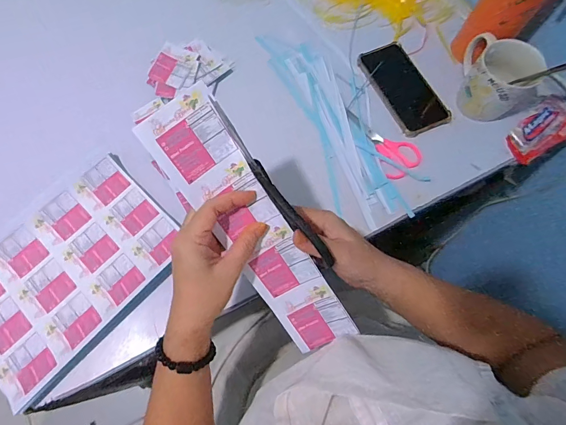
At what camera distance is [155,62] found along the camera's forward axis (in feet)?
1.91

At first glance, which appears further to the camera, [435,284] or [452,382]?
[435,284]

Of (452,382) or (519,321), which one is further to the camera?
(519,321)

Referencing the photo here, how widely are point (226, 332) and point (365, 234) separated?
289 millimetres

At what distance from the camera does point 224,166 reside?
0.34 metres

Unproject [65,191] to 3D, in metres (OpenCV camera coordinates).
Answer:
(-0.322, -0.030, 0.505)

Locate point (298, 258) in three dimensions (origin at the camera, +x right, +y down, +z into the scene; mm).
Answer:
(14, 46, 361)

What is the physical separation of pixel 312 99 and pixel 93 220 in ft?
1.28

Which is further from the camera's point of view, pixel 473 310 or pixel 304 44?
pixel 304 44

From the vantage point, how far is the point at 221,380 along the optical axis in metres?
0.55

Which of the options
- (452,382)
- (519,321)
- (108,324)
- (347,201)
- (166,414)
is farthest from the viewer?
(347,201)

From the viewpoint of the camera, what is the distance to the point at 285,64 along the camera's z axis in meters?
0.64

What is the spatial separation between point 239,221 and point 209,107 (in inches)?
4.38

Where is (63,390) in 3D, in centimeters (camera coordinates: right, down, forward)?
(-28.9, 23.4, 44.9)

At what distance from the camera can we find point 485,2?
22.96 inches

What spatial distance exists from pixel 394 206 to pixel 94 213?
43.3 cm

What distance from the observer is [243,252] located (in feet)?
1.11

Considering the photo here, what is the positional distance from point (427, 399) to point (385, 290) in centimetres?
12.1

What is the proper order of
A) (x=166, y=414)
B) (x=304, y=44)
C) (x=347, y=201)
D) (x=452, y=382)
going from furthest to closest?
(x=304, y=44) > (x=347, y=201) > (x=166, y=414) > (x=452, y=382)

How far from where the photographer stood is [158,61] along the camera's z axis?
1.909 ft

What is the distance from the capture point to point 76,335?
0.45 metres

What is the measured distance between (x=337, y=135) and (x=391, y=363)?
13.82 inches

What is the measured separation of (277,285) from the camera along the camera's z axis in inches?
14.70
